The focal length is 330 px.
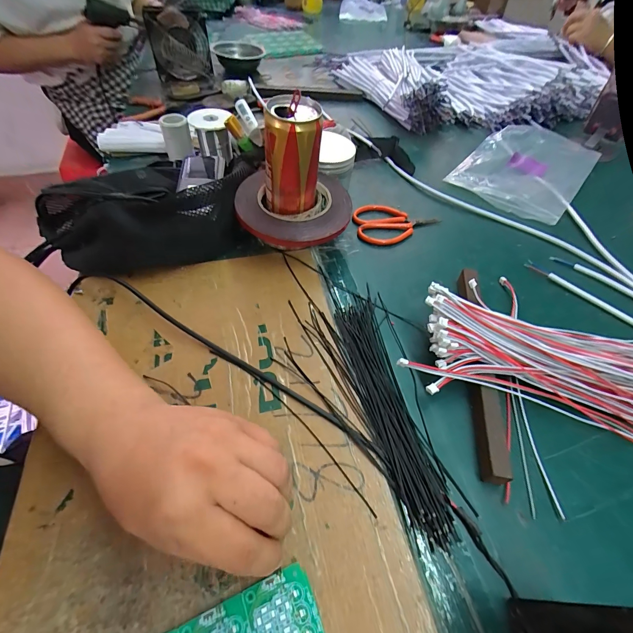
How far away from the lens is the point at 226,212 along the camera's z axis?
0.382 meters

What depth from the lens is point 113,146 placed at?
0.530 m

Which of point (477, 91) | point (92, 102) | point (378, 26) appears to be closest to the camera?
point (477, 91)

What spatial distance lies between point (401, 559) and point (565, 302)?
0.322 m

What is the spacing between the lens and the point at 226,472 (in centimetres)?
18.0

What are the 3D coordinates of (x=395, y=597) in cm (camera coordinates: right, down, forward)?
(4.9, 17.4, 20.7)

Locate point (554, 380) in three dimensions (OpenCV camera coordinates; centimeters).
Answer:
(20.9, 5.6, 29.3)

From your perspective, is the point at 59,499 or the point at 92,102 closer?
the point at 59,499

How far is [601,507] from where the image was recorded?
24.8cm

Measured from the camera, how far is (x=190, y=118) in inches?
19.43

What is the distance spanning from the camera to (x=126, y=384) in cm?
23.5

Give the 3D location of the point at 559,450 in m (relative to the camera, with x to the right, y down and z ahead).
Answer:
(0.197, 0.109, 0.271)

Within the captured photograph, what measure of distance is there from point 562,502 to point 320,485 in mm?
182

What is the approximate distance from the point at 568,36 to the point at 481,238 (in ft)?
2.933

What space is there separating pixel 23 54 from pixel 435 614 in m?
1.242

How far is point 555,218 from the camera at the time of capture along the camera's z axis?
464 millimetres

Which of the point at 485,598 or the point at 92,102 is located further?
the point at 92,102

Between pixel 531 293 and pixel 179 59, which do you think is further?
pixel 179 59

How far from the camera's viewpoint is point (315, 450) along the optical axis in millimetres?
263

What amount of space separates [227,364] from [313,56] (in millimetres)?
961

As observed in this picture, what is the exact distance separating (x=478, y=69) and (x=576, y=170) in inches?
15.86

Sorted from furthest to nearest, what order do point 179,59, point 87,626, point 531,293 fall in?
1. point 179,59
2. point 531,293
3. point 87,626

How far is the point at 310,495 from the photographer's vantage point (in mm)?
243
